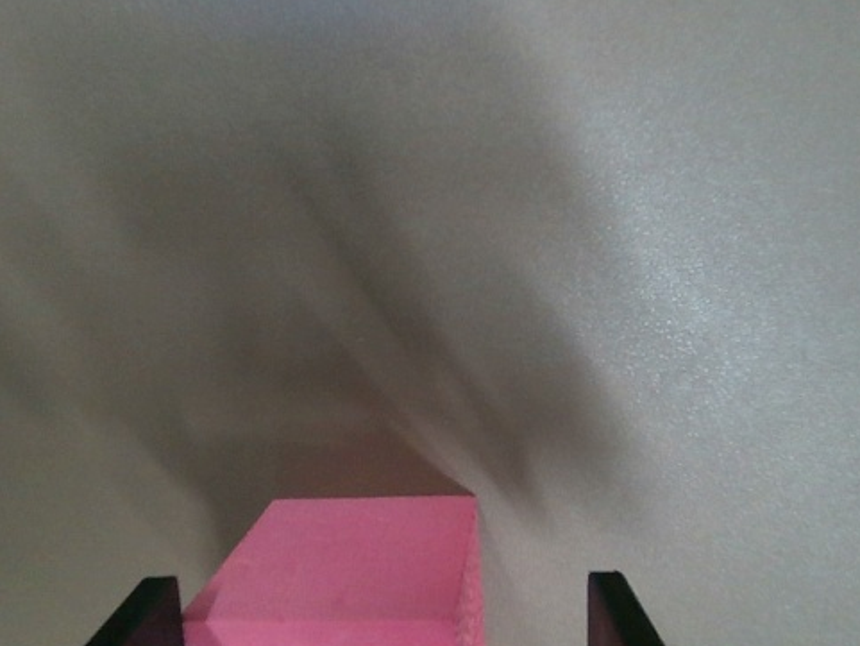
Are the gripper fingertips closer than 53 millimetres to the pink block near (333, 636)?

Yes.

